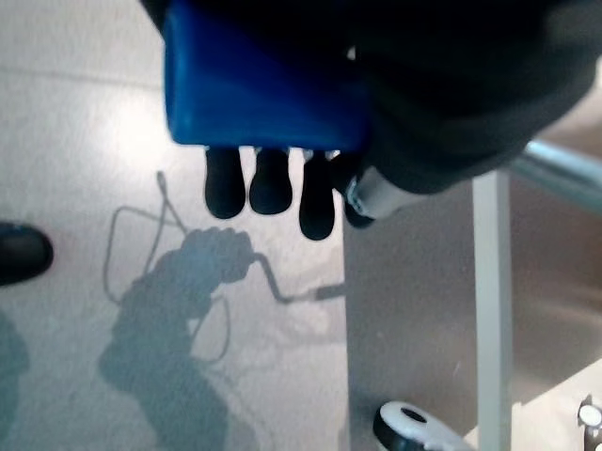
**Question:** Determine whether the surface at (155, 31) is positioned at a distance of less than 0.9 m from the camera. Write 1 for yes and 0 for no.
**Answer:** 1

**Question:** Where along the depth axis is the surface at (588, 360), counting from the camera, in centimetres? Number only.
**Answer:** 90.9

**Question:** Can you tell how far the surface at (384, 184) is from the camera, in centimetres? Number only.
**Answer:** 8.8

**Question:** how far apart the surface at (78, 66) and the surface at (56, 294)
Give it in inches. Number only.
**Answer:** 10.1

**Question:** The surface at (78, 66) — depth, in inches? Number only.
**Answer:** 13.0

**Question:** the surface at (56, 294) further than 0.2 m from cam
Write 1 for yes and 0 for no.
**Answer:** 1

